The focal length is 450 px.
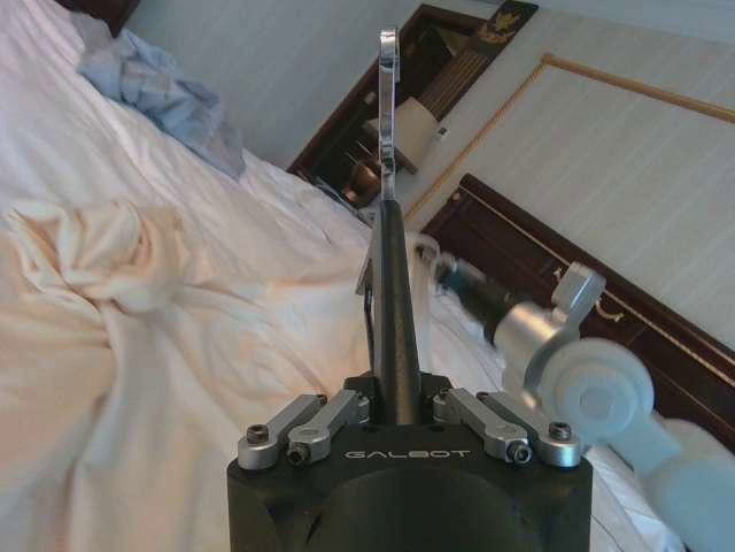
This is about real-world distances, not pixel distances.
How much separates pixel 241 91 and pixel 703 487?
140.90 inches

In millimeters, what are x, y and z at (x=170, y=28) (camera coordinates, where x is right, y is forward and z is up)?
(-1302, 2910, 1649)

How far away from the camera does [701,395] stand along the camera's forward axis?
1.512m

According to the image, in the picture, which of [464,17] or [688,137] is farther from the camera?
[464,17]

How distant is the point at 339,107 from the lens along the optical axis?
12.106 feet

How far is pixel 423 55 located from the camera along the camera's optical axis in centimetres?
361.1

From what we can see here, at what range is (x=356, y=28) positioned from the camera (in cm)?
343.9

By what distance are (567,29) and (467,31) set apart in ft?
2.690

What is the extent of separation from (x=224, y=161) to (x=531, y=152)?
5.819 ft

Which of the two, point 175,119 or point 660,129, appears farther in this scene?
point 660,129

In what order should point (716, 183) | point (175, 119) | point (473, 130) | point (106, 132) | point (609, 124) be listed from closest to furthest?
point (106, 132)
point (175, 119)
point (716, 183)
point (609, 124)
point (473, 130)

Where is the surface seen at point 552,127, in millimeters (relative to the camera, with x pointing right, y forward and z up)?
(944, 2332, 802)

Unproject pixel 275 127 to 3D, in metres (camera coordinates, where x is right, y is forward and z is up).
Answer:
(-0.760, 3.582, 1.231)

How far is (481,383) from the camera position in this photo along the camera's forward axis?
1009 mm

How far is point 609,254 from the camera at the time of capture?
190.7cm

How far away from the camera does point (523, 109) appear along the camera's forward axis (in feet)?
8.178

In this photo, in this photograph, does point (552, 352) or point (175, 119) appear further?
point (175, 119)

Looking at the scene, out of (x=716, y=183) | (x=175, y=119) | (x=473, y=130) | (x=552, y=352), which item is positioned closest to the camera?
(x=552, y=352)

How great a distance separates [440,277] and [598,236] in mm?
1708

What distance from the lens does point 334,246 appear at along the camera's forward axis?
1.313 meters

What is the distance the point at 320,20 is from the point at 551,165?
212.1 centimetres

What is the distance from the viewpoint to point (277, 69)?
3.353m

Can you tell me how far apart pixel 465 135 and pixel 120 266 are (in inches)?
102.18
